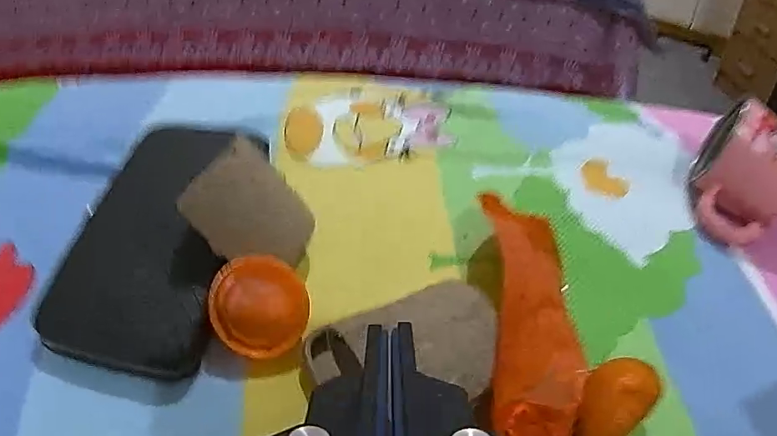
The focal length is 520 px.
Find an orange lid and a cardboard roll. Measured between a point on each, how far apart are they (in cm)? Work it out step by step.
Orange lid: at (259, 305), depth ≈ 19.6 cm
Cardboard roll: at (247, 209), depth ≈ 20.9 cm
Offset in the image plane ≈ 3.8 cm
Depth offset = 20.9 - 19.6 = 1.3 cm
Total distance = √(offset in the image plane² + depth offset²) = √(3.8² + 1.3²) = 4.0 cm
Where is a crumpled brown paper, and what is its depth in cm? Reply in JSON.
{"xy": [431, 343], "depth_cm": 16.8}
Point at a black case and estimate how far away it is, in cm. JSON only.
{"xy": [130, 268], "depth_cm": 20.6}
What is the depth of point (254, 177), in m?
0.216
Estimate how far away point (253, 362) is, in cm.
19.8
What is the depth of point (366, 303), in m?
0.228
